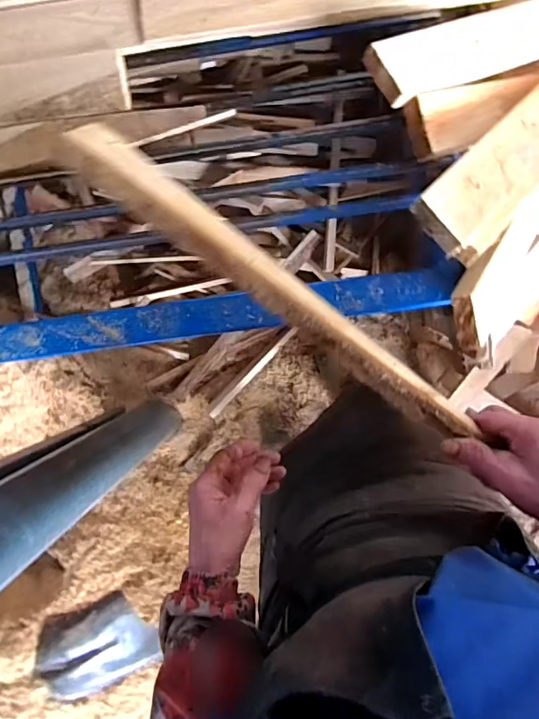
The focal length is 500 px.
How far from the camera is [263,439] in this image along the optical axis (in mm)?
1411

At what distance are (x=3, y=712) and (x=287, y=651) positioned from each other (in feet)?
4.46

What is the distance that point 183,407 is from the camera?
135.1 cm

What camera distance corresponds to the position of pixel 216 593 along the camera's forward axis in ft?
1.46

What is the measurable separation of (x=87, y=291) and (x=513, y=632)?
4.035 ft

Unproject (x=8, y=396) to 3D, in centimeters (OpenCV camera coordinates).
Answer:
(-64.9, 9.1, 125.4)

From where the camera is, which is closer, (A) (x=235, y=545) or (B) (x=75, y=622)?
(A) (x=235, y=545)

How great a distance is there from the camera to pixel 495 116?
1.616 feet

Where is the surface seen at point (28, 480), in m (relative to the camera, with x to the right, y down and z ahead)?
(-0.322, 0.161, 0.672)

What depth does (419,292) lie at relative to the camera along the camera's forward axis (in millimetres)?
516

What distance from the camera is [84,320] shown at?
53.2 centimetres

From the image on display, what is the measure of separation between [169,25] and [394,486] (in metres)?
0.54

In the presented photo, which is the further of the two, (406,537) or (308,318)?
(406,537)

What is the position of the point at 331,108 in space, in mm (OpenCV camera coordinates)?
(157, -633, 1270)

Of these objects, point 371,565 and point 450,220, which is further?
point 371,565

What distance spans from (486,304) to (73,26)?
67.6 centimetres

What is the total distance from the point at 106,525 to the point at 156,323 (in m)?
1.01

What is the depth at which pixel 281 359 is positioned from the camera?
53.14 inches

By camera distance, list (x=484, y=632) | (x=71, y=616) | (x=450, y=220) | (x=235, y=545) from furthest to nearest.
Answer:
(x=71, y=616)
(x=235, y=545)
(x=450, y=220)
(x=484, y=632)

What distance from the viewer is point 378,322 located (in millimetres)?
1363

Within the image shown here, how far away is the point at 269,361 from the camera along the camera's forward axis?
1.35 m

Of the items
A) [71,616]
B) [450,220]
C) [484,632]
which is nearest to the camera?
[484,632]

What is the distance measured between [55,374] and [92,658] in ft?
2.54
